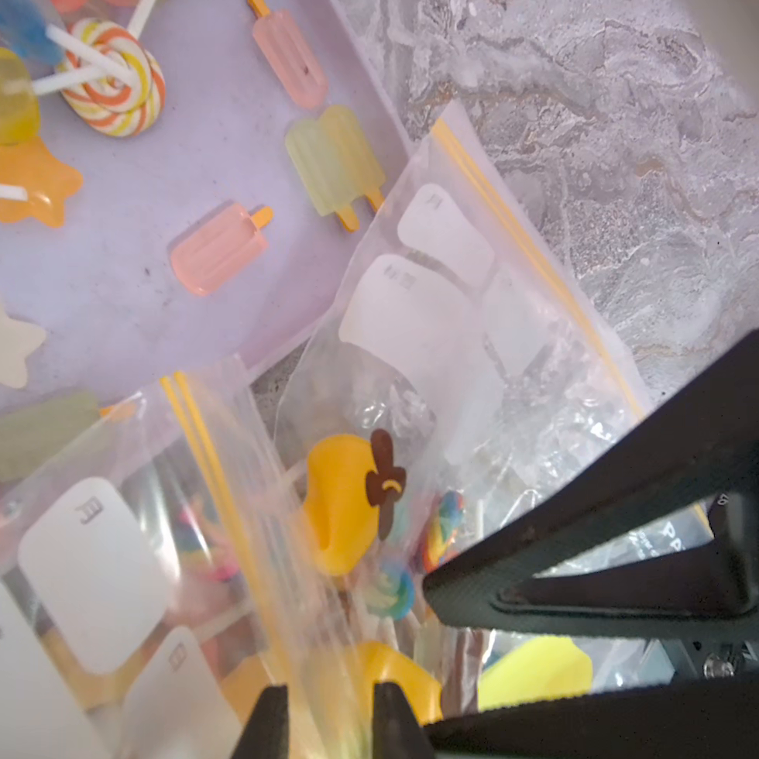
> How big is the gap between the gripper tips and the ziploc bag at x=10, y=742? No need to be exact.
5 cm in a straight line.
